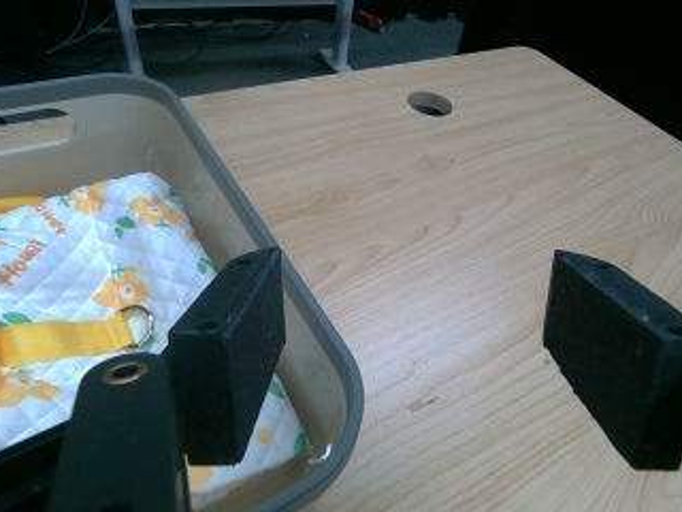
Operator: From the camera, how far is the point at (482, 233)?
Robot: Approx. 362 millimeters
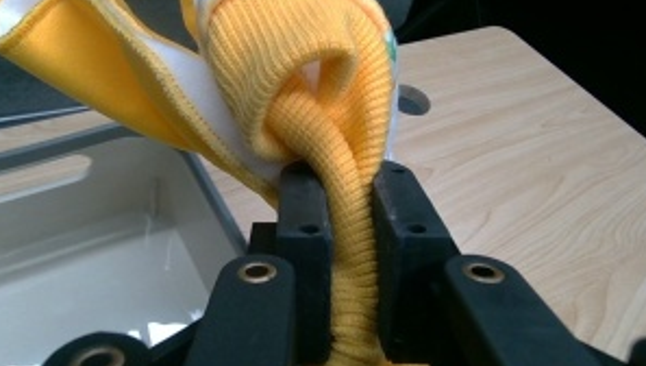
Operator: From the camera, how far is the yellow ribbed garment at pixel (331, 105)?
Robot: Approx. 104 millimeters
